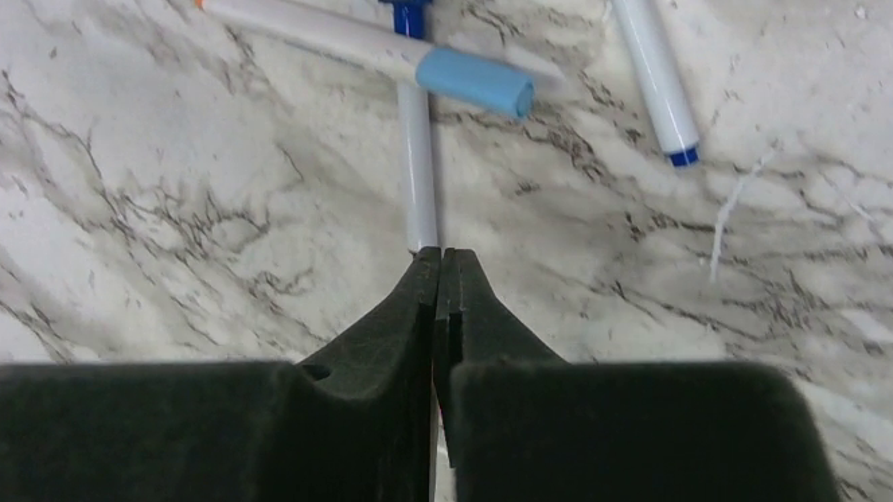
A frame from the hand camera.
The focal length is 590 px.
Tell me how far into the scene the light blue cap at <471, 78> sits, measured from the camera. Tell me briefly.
Estimated at 15.2 centimetres.
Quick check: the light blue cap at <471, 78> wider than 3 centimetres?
No
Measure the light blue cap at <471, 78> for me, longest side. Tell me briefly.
About 3.2 centimetres.
